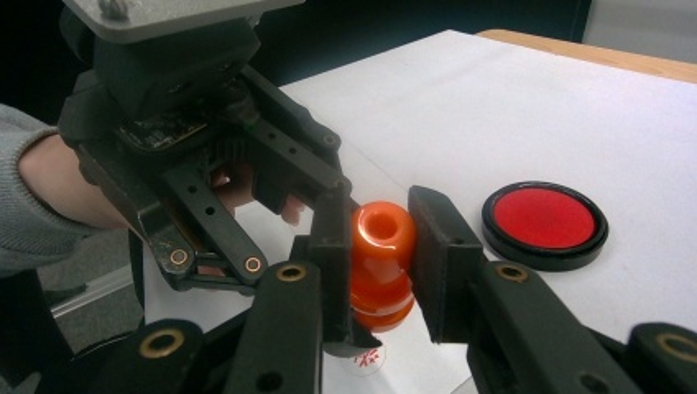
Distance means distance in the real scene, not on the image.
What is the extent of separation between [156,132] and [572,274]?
0.217m

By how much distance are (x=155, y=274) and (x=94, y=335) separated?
100.2 centimetres

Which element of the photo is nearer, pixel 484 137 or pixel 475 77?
pixel 484 137

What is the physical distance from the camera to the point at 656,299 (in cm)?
18.0

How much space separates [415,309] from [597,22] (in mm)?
1725

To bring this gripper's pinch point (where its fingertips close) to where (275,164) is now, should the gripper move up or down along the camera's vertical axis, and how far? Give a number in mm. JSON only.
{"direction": "up", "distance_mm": 19}

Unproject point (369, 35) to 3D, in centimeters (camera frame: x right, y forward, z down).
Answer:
(3.8, 63.3, -28.7)

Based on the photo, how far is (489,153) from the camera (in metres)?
0.302

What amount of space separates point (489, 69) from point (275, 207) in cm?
37.0

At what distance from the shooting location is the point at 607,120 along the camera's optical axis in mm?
312

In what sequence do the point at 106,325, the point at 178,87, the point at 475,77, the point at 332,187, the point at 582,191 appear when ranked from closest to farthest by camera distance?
1. the point at 178,87
2. the point at 332,187
3. the point at 582,191
4. the point at 475,77
5. the point at 106,325

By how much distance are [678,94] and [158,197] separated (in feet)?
1.421

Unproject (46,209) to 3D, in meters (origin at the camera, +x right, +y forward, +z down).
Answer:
(-0.145, 0.171, 0.006)

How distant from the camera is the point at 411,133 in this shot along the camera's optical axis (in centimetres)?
34.9

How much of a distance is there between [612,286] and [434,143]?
0.180 metres

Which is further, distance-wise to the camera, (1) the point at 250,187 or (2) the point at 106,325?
(2) the point at 106,325

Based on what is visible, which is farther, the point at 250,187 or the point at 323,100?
the point at 323,100

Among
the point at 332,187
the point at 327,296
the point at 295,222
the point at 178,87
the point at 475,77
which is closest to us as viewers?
the point at 327,296

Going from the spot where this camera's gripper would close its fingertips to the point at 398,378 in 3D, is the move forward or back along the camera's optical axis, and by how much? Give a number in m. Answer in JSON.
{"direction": "forward", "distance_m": 0.059}

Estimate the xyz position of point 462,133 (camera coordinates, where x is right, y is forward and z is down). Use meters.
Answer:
(0.107, 0.334, -0.059)

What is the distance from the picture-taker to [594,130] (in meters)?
0.304

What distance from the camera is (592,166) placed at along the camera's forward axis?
268 millimetres

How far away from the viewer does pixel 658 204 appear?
0.751ft

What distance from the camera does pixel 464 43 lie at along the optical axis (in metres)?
0.519

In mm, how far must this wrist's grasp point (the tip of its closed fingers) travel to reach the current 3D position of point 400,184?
181

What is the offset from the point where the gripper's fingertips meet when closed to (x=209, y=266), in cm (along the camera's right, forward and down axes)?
(-5.4, 0.4, 1.7)

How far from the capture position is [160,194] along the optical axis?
0.405ft
